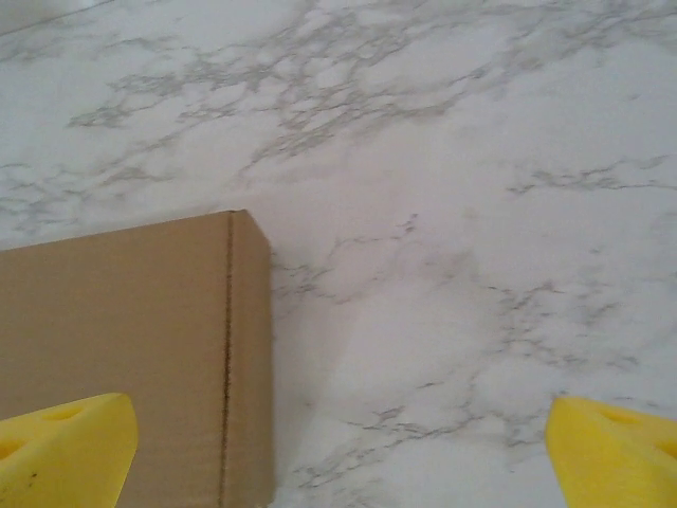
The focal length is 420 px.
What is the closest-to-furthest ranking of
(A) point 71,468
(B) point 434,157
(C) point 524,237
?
(A) point 71,468 < (C) point 524,237 < (B) point 434,157

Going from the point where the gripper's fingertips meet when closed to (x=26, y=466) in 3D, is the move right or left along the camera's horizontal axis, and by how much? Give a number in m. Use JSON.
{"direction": "left", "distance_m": 0.049}

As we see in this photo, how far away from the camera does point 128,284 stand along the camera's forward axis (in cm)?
24.0

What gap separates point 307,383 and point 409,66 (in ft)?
0.839

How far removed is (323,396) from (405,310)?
0.234 ft

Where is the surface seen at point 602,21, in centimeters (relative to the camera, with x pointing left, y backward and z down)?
(-20.1, -31.4, -18.0)

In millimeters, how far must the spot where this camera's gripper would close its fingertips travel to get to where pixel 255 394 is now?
144

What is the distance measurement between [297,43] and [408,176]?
175 mm

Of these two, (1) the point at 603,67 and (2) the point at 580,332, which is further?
(1) the point at 603,67

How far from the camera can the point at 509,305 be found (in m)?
0.245

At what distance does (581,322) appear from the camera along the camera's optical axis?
0.234 m

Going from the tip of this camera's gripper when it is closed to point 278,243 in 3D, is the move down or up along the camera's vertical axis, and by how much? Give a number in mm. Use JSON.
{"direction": "up", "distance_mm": 45}

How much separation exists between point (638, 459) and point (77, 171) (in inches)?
16.37

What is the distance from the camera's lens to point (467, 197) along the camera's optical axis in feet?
0.913

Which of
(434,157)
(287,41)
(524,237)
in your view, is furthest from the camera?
(287,41)

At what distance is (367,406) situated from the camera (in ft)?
0.782

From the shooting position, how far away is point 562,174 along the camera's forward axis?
0.891 ft

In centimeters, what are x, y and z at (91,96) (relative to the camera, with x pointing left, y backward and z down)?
(23.7, -39.5, -15.4)

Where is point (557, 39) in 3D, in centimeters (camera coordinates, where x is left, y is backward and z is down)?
(-16.8, -31.6, -16.7)

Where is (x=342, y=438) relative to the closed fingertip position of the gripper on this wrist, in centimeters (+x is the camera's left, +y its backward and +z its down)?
(-0.2, -14.1, 6.6)

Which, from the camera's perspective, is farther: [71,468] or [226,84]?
[226,84]

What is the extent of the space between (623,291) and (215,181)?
11.23 inches

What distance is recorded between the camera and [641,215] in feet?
0.823

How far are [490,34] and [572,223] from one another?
176mm

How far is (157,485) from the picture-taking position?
0.194 meters

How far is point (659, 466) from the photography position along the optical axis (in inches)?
2.46

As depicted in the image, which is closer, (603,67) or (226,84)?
(603,67)
